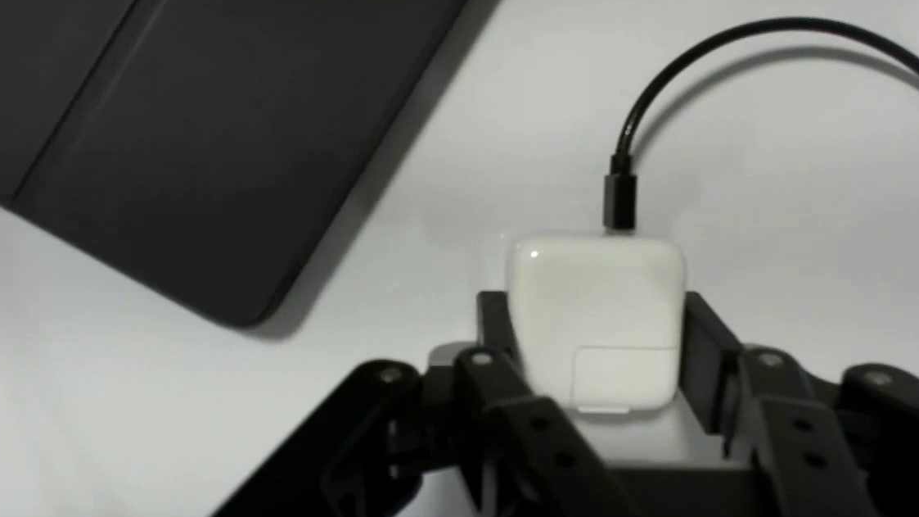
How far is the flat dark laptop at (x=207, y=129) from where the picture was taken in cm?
15.4 centimeters
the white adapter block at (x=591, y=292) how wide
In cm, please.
4.2 centimeters
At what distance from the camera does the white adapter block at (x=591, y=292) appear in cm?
14.6 centimeters
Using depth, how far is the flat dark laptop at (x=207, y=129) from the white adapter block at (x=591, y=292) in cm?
10.6 centimeters
